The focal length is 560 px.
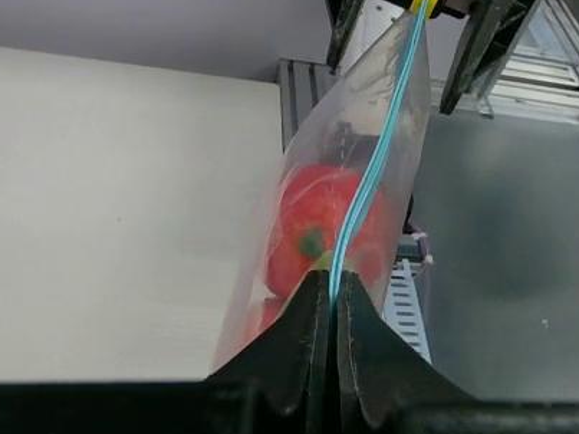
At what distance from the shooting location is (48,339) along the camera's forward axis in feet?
1.569

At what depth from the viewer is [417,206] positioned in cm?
65.3

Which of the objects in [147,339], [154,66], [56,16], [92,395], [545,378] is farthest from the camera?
[154,66]

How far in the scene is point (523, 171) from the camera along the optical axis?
72.9cm

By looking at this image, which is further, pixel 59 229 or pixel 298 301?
pixel 59 229

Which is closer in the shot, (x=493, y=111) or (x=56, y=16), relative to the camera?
(x=56, y=16)

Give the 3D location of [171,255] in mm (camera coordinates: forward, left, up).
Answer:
(553, 113, -37)

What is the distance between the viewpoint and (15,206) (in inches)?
21.88

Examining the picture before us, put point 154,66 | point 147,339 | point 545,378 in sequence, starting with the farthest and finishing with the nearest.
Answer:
point 154,66 > point 545,378 > point 147,339

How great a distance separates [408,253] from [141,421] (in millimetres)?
587

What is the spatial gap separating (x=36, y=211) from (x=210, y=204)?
166mm

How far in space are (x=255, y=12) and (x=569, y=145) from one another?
483 millimetres

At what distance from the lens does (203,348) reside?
49.8cm

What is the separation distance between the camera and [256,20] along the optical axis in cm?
73.2

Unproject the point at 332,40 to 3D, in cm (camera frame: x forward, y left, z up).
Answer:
(22.4, -1.8, 7.1)

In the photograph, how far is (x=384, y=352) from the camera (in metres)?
0.091

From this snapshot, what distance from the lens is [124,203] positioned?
581 millimetres

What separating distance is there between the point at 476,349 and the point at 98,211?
398 millimetres

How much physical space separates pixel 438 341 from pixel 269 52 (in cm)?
45.0

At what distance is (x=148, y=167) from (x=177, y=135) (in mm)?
60

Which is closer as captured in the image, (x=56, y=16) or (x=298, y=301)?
(x=298, y=301)

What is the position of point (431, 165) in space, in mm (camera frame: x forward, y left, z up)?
(703, -181, 65)

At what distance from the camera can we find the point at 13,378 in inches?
17.88
